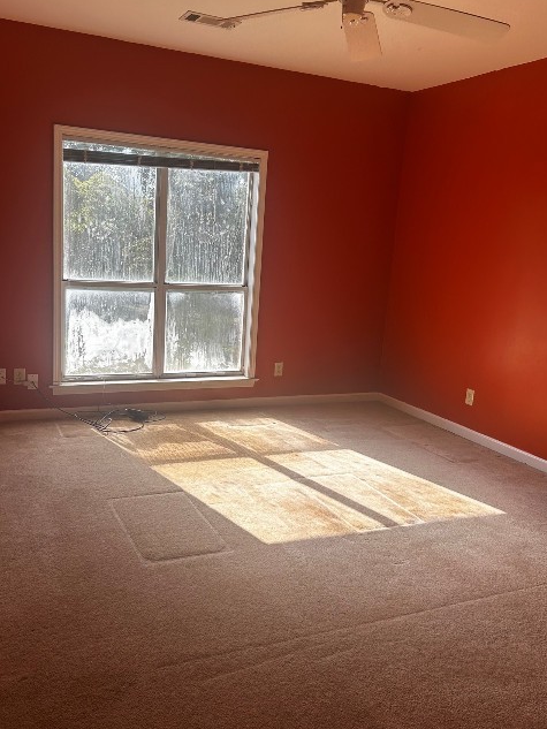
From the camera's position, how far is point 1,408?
4.30m

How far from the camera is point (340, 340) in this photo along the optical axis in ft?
17.7

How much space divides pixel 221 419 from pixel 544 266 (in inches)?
94.8

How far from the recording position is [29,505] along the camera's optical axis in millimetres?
3094

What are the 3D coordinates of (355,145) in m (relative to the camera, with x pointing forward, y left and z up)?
(5.07, -0.64, 1.72)

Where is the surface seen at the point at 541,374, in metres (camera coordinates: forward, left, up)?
(4.13, -1.71, -0.07)

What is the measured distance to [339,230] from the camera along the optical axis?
516cm

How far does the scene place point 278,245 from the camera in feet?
16.2

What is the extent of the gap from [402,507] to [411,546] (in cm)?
44

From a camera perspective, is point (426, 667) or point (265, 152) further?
point (265, 152)

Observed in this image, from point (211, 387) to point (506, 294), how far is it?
222 cm

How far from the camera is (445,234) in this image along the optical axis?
16.0 feet

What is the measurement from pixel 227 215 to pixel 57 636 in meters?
3.38

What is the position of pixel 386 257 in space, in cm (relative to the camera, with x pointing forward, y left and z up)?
(543, -95, 90)

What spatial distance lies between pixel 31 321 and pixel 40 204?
773mm

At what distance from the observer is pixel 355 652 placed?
2.19m

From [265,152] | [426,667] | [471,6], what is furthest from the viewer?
[265,152]

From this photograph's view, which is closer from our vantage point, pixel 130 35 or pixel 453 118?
pixel 130 35

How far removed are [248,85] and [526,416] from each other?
9.80ft

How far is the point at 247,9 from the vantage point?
342 centimetres

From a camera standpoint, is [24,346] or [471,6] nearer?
[471,6]

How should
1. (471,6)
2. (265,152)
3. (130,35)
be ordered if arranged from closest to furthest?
(471,6) < (130,35) < (265,152)

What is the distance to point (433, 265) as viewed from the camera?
5001 millimetres
